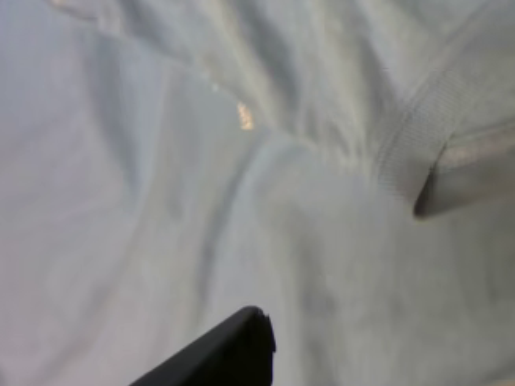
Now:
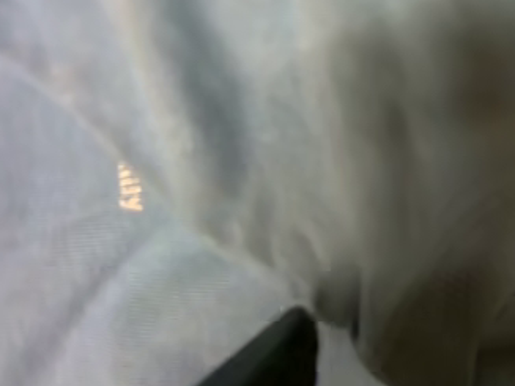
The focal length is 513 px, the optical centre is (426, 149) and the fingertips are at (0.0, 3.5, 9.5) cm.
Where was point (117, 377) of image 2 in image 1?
[260, 222]
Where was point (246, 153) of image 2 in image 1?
[298, 86]
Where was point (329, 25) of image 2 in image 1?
[323, 7]
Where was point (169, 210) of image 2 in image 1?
[266, 124]
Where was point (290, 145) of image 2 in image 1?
[318, 77]
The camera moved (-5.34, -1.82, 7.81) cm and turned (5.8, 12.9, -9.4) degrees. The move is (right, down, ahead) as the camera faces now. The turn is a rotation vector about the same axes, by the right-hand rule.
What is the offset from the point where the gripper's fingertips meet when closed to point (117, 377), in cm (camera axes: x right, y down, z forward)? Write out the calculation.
Same point in image 1: (260, 222)
Lens distortion: small
Without the rotation = (260, 222) rotated by (-5.8, -12.9, 9.4) degrees = (99, 245)
Parallax in y = 245 - 377 = -132 px
Pixels from centre = 245 - 149 = 96 px
Depth = (focal length * move down - pixels from centre * move ahead) / parallax = (513 * (-1.82) - 96 * 7.81) / (-132) = (-933.66 - 749.76) / (-132) = -1683.42 / (-132) = 12.8 cm
Right of the camera ≈ -7.9 cm
Down from the camera ≈ 5.7 cm
Offset = (right, down, depth) - fingertips = (-7.9, 5.7, 12.8) - (0.0, 3.5, 9.5) = (-7.9, 2.2, 3.3) cm
Would closing now pinch that exact spot? no
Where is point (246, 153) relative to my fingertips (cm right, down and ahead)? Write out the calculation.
Same point in image 1: (298, 86)
Lens distortion: small
Without the rotation = (298, 86) rotated by (-5.8, -12.9, 9.4) degrees = (177, 104)
Parallax in x = 177 - 246 = -69 px
Pixels from centre = 177 - 426 = -249 px
Depth = (focal length * move right - pixels from centre * move ahead) / parallax = (513 * (-5.34) - (-249) * 7.81) / (-69) = (-2739.42 - (-1944.69)) / (-69) = -794.73 / (-69) = 11.5 cm
Right of the camera = (x - centre x) * depth / focal length = (246 - 426) * 11.5 / 513 = -4.0 cm
Down from the camera = (y - centre y) * depth / focal length = (153 - 149) * 11.5 / 513 = 0.1 cm
Offset = (right, down, depth) - fingertips = (-4.0, 0.1, 11.5) - (0.0, 3.5, 9.5) = (-4.0, -3.4, 2.0) cm
Would closing now pinch that exact spot? no
